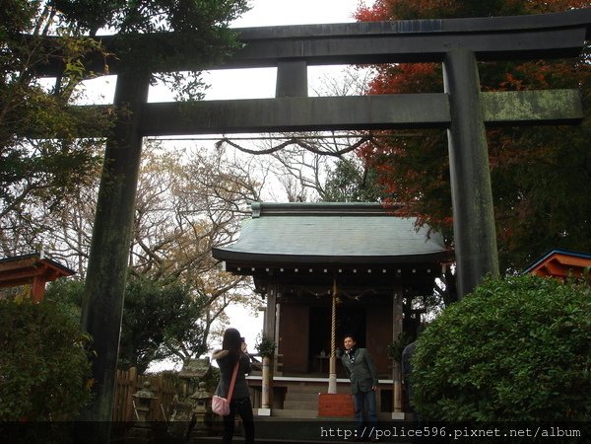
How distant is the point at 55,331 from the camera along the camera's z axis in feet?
17.8

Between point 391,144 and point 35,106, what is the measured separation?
8.17m

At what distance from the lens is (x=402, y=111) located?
277 inches

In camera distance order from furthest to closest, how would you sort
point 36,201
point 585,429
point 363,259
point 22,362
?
point 363,259
point 36,201
point 22,362
point 585,429

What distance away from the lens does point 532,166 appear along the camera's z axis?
1002 centimetres

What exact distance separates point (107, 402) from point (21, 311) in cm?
172

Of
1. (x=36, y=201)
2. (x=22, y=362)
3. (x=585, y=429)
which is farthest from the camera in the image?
(x=36, y=201)

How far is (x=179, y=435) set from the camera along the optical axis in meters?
10.2

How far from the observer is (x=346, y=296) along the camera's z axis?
14.9 metres

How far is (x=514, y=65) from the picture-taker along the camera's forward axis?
36.6 feet

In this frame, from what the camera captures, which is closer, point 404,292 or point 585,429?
point 585,429

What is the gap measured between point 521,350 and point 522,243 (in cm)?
705

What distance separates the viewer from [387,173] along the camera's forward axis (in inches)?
507

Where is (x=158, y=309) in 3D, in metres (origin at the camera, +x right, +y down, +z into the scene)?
(-4.23, 2.68, 18.19)

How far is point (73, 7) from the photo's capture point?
21.4 ft

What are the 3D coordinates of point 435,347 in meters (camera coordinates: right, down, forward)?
(1.24, 1.11, 5.24)

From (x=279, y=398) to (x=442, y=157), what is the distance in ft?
23.0

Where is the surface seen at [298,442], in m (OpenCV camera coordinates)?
(0.05, 3.30, 8.87)

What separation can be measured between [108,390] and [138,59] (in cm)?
380

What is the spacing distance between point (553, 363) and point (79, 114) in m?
4.77

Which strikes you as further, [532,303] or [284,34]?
[284,34]

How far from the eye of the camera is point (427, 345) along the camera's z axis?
5.32 m

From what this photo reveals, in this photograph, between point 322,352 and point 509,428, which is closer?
point 509,428
